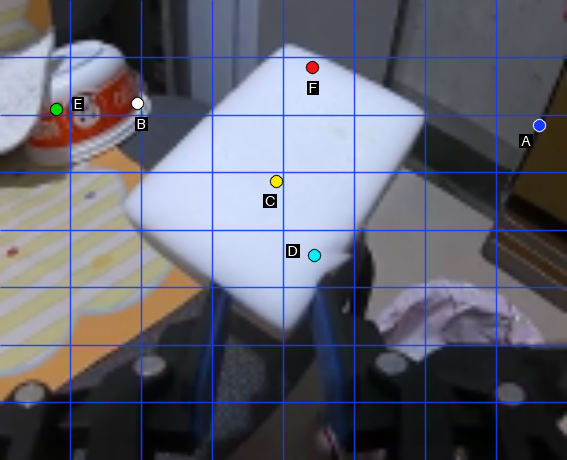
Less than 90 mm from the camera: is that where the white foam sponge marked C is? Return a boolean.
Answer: False
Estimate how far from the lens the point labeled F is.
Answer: 146 mm
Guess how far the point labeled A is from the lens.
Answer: 778 mm
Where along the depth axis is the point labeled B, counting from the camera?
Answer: 353 mm
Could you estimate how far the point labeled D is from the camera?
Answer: 115 mm
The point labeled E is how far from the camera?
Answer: 285 mm
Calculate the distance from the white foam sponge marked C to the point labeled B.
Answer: 289 mm
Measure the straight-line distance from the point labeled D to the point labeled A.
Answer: 933 mm
